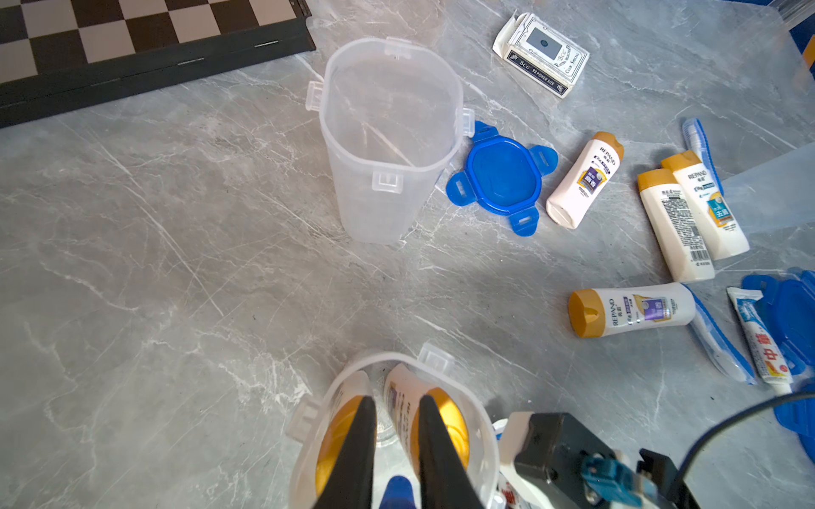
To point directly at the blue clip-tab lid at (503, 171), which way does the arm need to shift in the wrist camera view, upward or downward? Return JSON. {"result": "up"}
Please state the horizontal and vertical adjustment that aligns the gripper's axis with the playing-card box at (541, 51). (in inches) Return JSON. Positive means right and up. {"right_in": 6.8, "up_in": 5.2}
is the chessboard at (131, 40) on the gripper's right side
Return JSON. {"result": false}
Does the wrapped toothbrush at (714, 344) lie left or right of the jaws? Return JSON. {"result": "right"}
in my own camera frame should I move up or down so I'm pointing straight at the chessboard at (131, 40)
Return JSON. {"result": "up"}
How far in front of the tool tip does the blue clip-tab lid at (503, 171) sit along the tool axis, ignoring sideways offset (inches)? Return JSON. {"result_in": 9.7}
